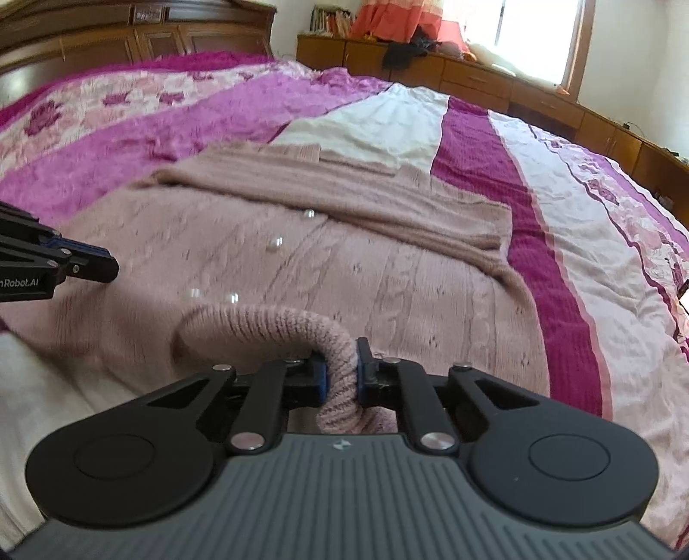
Where in the image can you see the dark headboard? -> column 128, row 34
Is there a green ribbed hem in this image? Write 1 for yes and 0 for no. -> 0
Could you figure out which of the point at column 285, row 176 and the cardigan @ column 387, row 280 is farther away? -> the point at column 285, row 176
Range to the point at column 286, row 66? -> 125.5 centimeters
Which of the point at column 495, row 151 and the point at column 440, row 190 is at the front, depth-wise? -> the point at column 440, row 190
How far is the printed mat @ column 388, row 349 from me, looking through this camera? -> not in this picture
quick q: the ribbed hem under 5 centimeters from the cam? Write 1 for yes and 0 for no. -> 0
